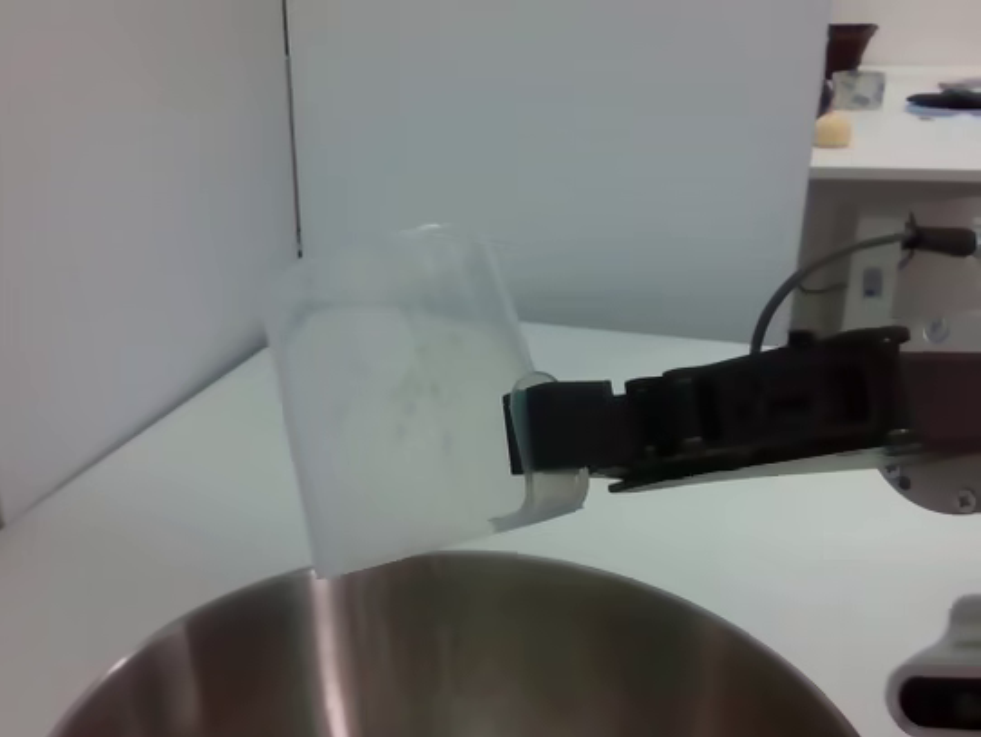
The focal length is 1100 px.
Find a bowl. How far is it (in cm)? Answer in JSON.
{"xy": [536, 692], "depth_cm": 37.8}
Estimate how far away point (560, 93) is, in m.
0.807
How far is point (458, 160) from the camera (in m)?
0.845
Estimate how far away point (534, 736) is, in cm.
37.9
